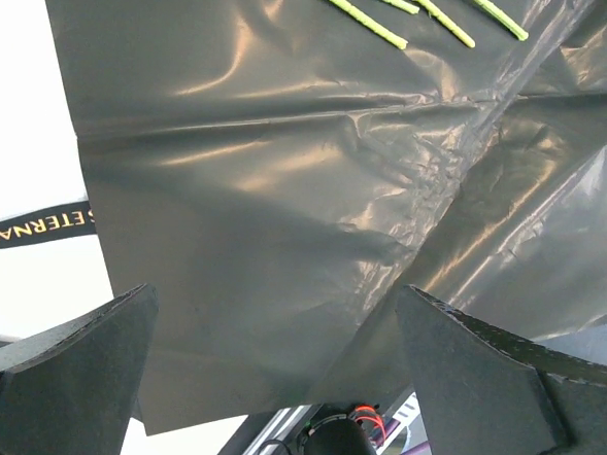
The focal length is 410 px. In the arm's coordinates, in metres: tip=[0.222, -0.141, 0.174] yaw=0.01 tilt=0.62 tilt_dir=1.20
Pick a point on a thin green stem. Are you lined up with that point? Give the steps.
Thin green stem: pixel (388, 34)
Spot straight below the gripper: (221, 205)
Error right in the image: about 0.120 m
Error up in the image: about 0.118 m
Image right, in the arm's axes = (cos(yaw), sin(yaw)) = (cos(0.01), sin(0.01)) = (1.000, 0.010)
Image up, in the arm's axes = (-sin(yaw), cos(yaw)) = (-0.010, 1.000)
Move = error right * image right + error up * image up = 0.120 * (1.000, 0.010) + 0.118 * (-0.010, 1.000) = (0.119, 0.119) m
Goal = tip + move = (0.222, -0.141) + (0.119, 0.119) = (0.341, -0.022) m
Length of the move = sqrt(0.119^2 + 0.119^2) = 0.168 m
Lined up (within 0.02 m)? 0.168 >= 0.02, so no
